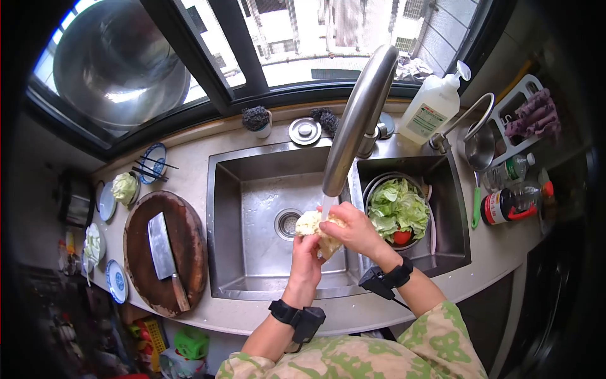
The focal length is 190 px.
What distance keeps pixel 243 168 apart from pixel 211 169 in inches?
6.92

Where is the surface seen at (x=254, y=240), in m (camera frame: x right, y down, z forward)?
(-0.168, 0.153, 0.646)

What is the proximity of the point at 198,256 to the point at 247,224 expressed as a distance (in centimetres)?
25.2

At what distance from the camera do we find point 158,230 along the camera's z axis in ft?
1.448

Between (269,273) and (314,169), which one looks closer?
(269,273)

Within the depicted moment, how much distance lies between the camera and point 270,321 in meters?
0.289

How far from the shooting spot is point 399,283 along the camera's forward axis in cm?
28.3

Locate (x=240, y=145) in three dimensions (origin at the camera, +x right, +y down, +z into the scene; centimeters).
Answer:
(-18.2, -14.8, 53.3)

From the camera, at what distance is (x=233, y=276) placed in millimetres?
533

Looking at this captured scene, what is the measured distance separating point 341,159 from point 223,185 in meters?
0.483

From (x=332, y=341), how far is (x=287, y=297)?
0.431ft

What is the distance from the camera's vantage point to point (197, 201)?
504 mm

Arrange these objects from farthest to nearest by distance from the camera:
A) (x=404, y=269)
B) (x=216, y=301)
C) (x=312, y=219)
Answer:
(x=216, y=301) > (x=312, y=219) > (x=404, y=269)

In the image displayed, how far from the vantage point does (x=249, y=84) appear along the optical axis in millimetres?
438

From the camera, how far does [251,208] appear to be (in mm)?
671

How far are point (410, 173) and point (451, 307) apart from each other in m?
0.567

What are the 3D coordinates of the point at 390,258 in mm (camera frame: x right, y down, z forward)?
(149, 106, 292)

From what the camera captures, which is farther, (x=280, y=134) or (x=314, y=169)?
(x=314, y=169)

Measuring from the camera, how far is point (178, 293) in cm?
37.1

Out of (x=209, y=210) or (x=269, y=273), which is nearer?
(x=209, y=210)

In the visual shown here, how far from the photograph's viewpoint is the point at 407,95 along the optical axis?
46.7 cm

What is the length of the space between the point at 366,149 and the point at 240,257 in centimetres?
52.5

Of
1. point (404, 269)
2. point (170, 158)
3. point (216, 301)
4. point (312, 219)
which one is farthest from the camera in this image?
point (170, 158)
